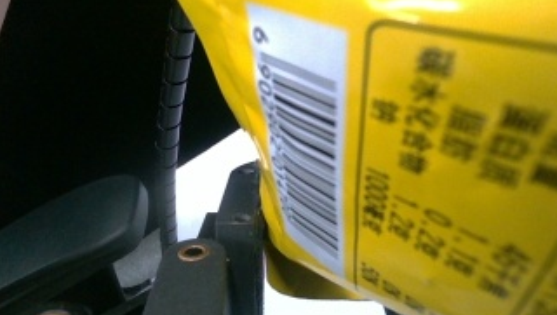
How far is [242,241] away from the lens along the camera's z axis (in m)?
0.085

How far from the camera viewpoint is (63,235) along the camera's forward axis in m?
0.256

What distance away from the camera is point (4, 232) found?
289mm

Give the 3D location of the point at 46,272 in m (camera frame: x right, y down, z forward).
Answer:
(-0.148, 0.073, 0.239)

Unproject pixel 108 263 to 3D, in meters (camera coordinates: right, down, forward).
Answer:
(-0.112, 0.070, 0.248)

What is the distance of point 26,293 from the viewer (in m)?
0.240

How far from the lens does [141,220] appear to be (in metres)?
0.258

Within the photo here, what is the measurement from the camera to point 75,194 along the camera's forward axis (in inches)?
11.54

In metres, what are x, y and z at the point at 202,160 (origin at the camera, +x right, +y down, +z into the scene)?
(-0.078, 0.004, 0.392)

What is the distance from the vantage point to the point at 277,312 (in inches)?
9.07

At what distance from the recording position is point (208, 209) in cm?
33.3

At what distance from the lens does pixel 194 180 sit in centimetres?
37.6
